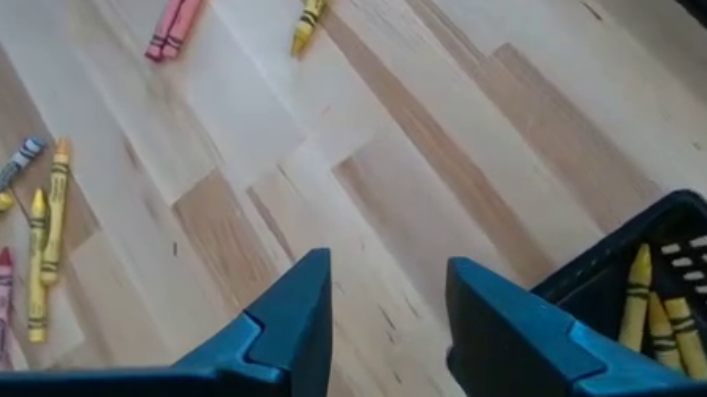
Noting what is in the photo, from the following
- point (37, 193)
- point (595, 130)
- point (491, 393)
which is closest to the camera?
point (491, 393)

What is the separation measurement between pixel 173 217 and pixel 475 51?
193mm

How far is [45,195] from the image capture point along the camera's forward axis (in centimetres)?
32.4

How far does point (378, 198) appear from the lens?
0.27m

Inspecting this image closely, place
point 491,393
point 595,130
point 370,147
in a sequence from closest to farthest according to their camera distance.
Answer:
1. point 491,393
2. point 595,130
3. point 370,147

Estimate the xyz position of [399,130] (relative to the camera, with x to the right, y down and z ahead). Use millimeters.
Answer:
(24, -36, 273)

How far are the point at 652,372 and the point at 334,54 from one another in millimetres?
251

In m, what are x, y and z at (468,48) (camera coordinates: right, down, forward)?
(0.061, -0.079, 0.268)

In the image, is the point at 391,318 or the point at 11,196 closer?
the point at 391,318

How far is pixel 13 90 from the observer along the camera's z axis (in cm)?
34.2

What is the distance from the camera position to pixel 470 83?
0.872 feet

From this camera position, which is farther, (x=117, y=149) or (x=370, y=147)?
(x=117, y=149)

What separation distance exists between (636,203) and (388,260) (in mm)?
121

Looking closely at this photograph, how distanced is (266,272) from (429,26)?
0.16m

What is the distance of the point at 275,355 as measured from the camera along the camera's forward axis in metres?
0.07

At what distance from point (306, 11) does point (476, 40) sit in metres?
0.10

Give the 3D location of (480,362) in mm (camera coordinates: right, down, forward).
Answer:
(21, 28, 88)

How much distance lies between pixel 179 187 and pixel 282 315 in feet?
0.81

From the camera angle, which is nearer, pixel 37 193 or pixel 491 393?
pixel 491 393

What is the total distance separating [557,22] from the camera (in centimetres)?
25.8

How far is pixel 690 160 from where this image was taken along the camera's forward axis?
0.24 m

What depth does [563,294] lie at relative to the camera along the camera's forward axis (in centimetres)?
22.6

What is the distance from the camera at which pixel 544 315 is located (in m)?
0.08
